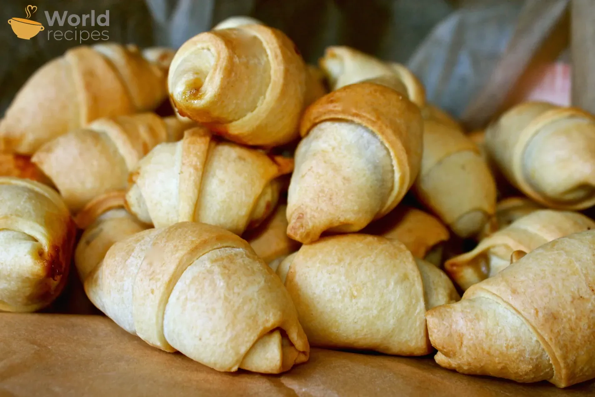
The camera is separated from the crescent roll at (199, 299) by 10.9 in.
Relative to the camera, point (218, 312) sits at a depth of 10.8 in.
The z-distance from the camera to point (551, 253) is 11.4 in.
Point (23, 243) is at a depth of 11.7 in.
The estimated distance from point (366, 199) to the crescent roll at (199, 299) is 3.1 in.
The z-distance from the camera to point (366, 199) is 12.1 in.
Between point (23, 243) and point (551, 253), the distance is 8.0 in.
